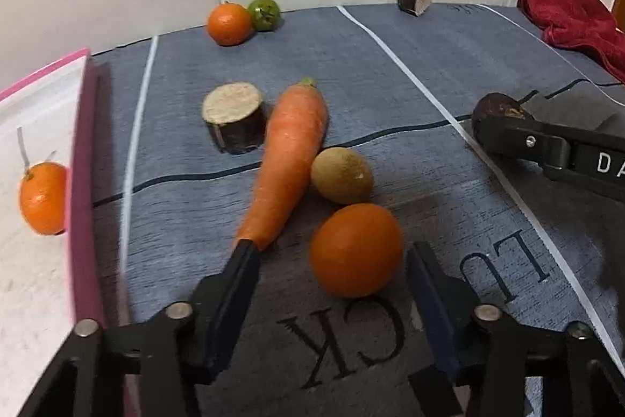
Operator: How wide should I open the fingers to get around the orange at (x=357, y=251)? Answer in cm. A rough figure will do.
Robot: 4 centimetres
